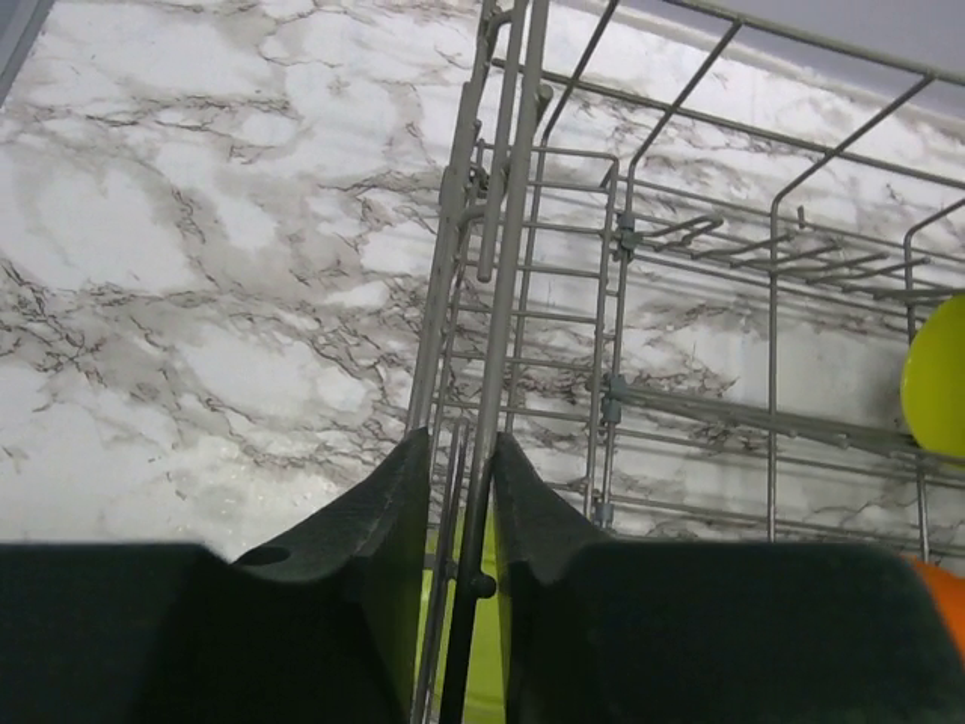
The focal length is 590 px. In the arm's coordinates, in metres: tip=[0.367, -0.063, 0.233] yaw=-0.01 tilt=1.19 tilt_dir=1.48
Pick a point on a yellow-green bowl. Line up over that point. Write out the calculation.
Yellow-green bowl: pixel (932, 377)
Where the gripper would land: (404, 509)
Gap right in the picture ≈ 0.334 m
Gap up in the picture ≈ 0.083 m
Picture right, in the arm's axes = (cos(yaw), sin(yaw)) = (cos(-0.01), sin(-0.01)) = (1.000, -0.010)
Picture up, in the arm's axes = (-sin(yaw), cos(yaw)) = (0.010, 1.000)
Move = gap right × picture right + gap up × picture up = 0.334 × (1.000, -0.010) + 0.083 × (0.010, 1.000) = (0.335, 0.080) m
New position = tip + move = (0.367, -0.063) + (0.335, 0.080) = (0.702, 0.017) m
Length of the move = √(0.335² + 0.080²) = 0.344 m
Lined up already (within 0.02 m)? 0.344 ≥ 0.02, so no
